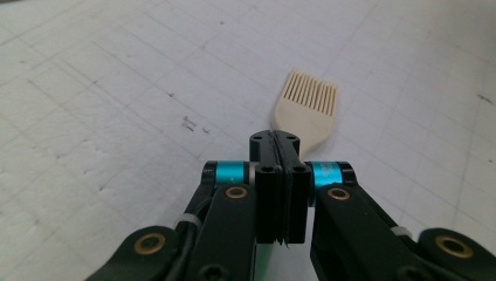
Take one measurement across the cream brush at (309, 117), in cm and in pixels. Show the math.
Physical span ~ 3.4 cm
Endpoints: (276, 104), (332, 126)
Apparent span = sqrt((332 - 276)**2 + (126 - 104)**2) = 60 px
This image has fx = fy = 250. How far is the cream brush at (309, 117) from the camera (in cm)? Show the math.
Distance = focal length * physical span / apparent span = 250 * 3.4 / 60 = 14.2 cm
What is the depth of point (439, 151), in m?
0.14
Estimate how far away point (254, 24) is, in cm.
17.6
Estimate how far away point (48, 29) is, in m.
0.15
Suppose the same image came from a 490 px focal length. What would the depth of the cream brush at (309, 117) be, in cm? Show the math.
Distance = focal length * physical span / apparent span = 490 * 3.4 / 60 = 27.8 cm
